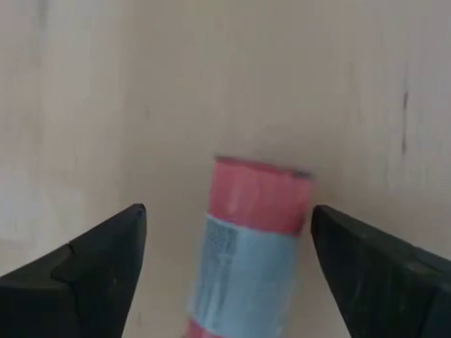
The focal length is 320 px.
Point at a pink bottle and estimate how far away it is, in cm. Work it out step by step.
Location: (249, 257)
Edge pixels: (201, 252), (294, 269)
Span in the image = √((294 − 201)² + (269 − 252)²) = 95 px
Real span ≈ 2.9 cm
Distance from the camera = focal length × real span ÷ span in the image = 320 × 2.9 ÷ 95 = 9.8 cm
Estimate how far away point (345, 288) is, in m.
0.09
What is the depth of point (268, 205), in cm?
9.2
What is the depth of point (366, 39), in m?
0.11
